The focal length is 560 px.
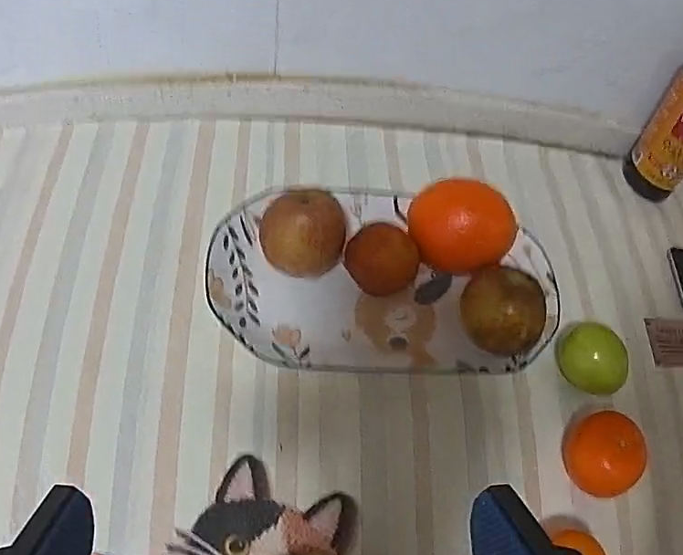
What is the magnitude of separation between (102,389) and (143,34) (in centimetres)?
31.1

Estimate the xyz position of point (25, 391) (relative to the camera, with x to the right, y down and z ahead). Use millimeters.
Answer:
(-233, 81, 360)

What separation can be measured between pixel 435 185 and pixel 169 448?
272mm

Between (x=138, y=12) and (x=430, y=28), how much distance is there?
0.837 ft

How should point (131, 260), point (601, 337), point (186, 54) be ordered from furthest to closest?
point (186, 54) > point (131, 260) > point (601, 337)

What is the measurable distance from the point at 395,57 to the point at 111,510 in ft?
1.46

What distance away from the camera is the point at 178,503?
0.34 m

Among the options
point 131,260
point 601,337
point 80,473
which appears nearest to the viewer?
point 80,473

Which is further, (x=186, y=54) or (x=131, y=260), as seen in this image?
(x=186, y=54)

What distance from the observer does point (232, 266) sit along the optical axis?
0.42 m

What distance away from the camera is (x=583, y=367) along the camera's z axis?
0.39m

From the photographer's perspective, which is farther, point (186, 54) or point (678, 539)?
point (186, 54)

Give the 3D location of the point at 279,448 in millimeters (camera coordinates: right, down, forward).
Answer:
(-41, 117, 367)

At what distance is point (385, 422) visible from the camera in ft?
1.27

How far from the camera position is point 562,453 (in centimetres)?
39.2

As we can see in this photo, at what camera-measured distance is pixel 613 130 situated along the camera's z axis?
55.4 cm

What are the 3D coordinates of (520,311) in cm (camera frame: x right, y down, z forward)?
(12.6, 2.2, 37.7)

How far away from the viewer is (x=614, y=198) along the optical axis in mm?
548

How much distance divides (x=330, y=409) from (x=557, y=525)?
0.19m

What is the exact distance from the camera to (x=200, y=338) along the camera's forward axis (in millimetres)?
403

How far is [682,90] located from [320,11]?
352mm

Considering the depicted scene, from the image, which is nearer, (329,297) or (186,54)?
(329,297)

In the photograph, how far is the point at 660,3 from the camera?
0.42 metres
